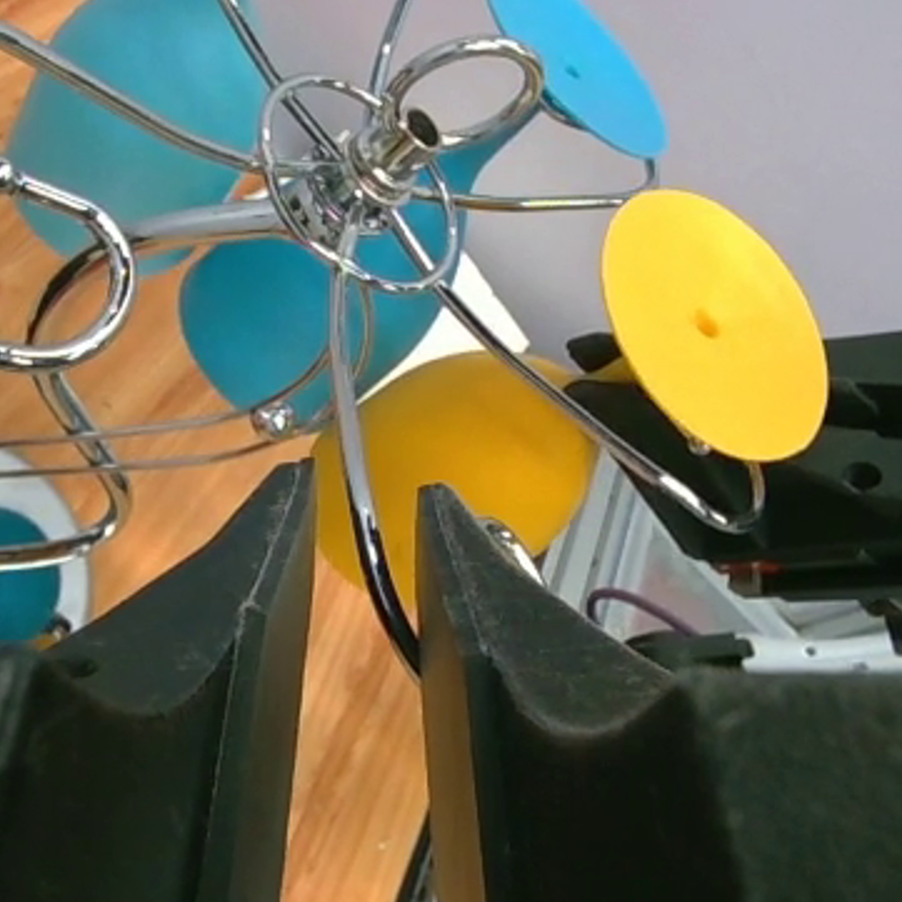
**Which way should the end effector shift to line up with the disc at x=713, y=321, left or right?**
right

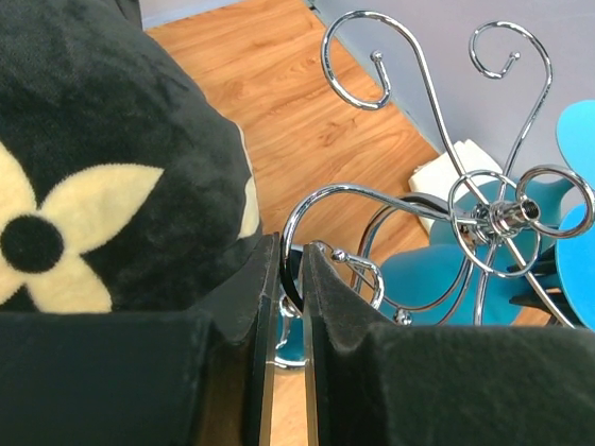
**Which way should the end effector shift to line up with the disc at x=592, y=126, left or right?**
right

